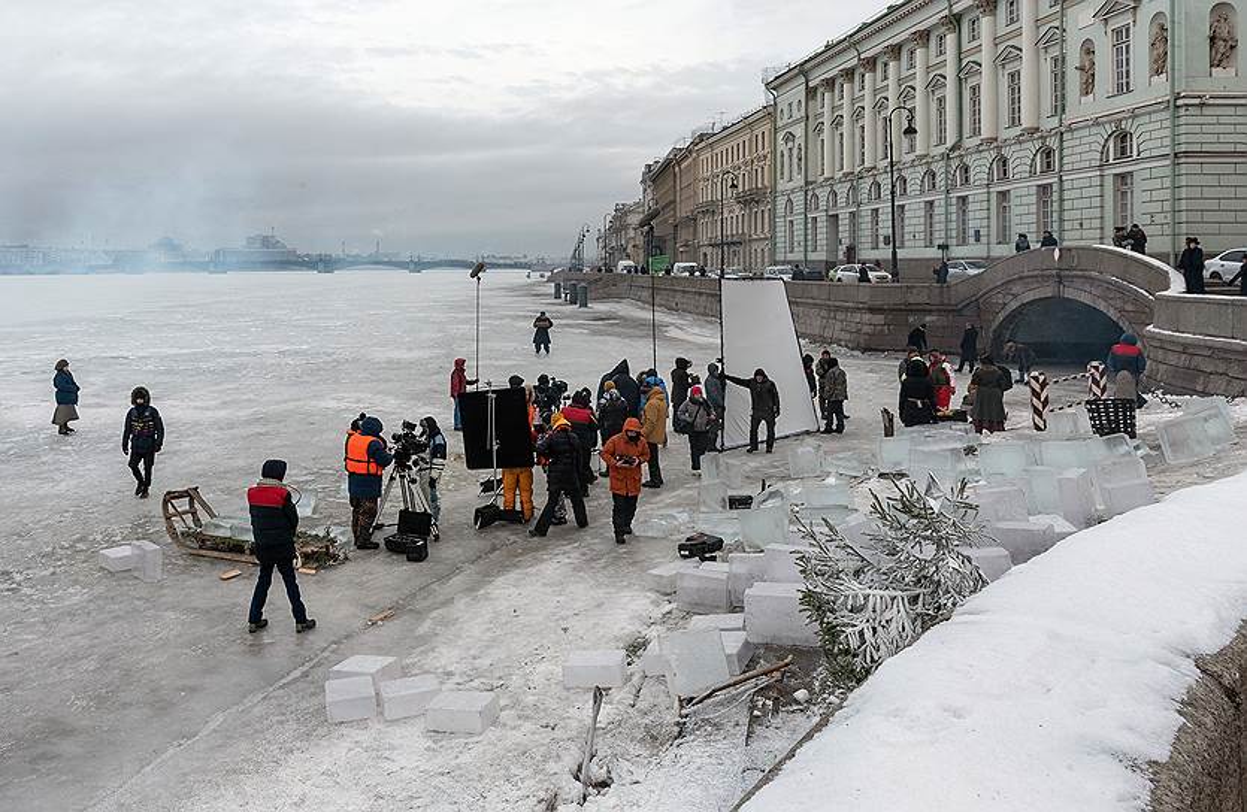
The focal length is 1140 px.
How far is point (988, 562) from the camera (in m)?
7.21
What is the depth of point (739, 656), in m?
7.17
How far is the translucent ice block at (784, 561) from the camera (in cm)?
821.1
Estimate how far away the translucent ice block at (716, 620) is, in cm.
779.1
